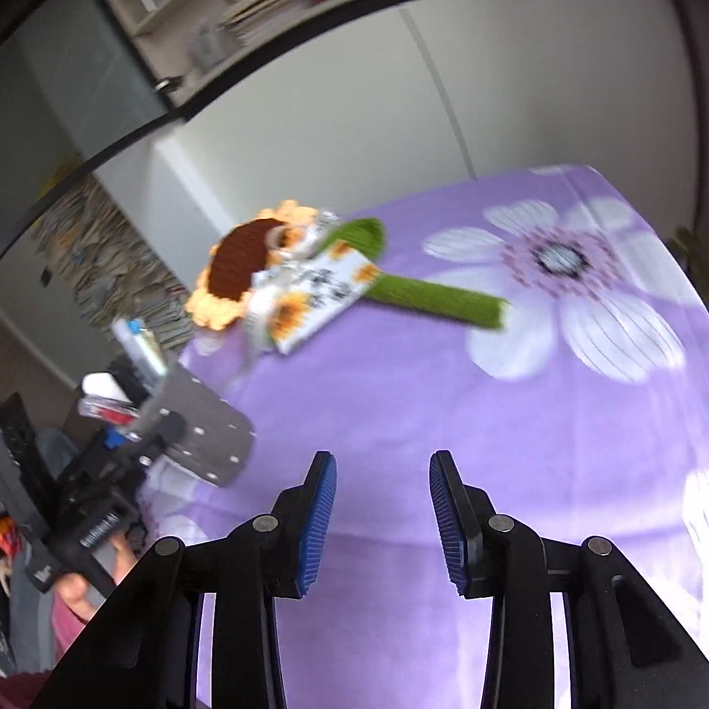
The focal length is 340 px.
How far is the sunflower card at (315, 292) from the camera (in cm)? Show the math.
Real span ≈ 10.7 cm
Edges: (270, 328), (363, 256)
Span in pixels = √((363 − 270)² + (328 − 256)²) = 118 px
Depth = focal length × real span ÷ span in pixels = 340 × 10.7 ÷ 118 = 30.8 cm
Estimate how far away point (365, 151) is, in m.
0.539
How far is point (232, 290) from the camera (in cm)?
35.2
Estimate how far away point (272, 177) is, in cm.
59.4
